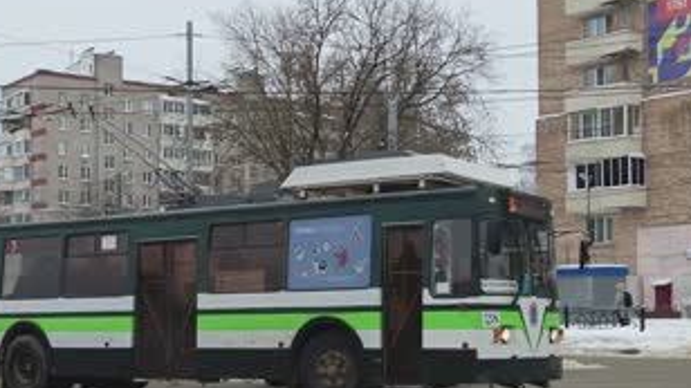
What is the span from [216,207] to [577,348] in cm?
1984

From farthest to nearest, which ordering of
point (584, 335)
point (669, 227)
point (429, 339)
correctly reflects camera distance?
point (669, 227)
point (584, 335)
point (429, 339)

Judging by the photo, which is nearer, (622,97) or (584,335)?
(584,335)

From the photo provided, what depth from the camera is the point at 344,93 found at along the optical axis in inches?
1898

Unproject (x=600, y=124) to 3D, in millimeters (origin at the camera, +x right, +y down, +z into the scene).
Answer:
(14382, -3927, 69793)

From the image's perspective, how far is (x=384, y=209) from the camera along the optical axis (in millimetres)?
16587

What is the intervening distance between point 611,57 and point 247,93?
28.2 meters

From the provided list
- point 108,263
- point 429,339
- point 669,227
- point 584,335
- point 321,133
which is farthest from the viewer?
point 669,227

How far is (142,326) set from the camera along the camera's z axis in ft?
62.1

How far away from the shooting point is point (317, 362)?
16942 millimetres

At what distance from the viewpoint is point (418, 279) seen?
16.2 metres

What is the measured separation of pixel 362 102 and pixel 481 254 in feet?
109

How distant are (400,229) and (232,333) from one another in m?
3.14

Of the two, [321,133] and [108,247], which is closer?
[108,247]

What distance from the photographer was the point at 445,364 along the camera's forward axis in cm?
1581

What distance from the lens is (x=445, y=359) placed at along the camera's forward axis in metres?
15.8

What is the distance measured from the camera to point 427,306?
16.0 meters

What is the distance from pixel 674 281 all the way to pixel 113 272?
51530mm

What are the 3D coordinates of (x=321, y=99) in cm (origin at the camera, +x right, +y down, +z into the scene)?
(-91, -367, 4885)

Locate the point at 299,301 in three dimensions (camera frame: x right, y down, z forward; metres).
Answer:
(-0.64, 1.49, 17.17)

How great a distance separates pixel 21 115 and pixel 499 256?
1868 cm

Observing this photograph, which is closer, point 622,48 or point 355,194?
point 355,194

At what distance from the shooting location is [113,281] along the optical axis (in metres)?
19.4
